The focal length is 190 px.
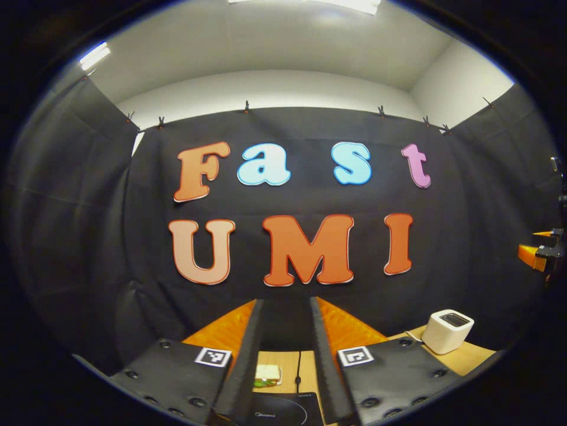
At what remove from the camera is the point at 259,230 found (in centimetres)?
41.3

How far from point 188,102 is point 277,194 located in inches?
25.01

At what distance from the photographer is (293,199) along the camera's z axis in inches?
16.29

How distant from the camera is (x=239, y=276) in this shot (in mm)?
417

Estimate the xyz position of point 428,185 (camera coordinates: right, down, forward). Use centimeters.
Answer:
(44.7, -9.7, 44.5)

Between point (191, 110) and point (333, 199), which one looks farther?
point (191, 110)

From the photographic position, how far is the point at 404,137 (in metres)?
0.42

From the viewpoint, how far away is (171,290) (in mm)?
400

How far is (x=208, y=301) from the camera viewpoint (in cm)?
41.7

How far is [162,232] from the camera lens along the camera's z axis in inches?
16.01

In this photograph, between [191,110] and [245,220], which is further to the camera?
[191,110]

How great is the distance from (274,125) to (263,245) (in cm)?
33.0

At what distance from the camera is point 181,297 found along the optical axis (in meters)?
0.41

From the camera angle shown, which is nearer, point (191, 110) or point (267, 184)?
point (267, 184)

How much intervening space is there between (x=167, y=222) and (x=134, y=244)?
0.421 ft

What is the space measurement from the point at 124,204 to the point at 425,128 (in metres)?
0.95

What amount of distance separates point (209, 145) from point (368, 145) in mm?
401

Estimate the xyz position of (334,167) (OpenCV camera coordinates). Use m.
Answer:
(0.119, -0.120, 0.414)

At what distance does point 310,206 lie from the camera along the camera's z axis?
1.362 ft

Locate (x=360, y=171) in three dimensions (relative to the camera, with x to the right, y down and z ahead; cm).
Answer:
(18.6, -11.3, 41.5)

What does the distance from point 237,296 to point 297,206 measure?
0.30m
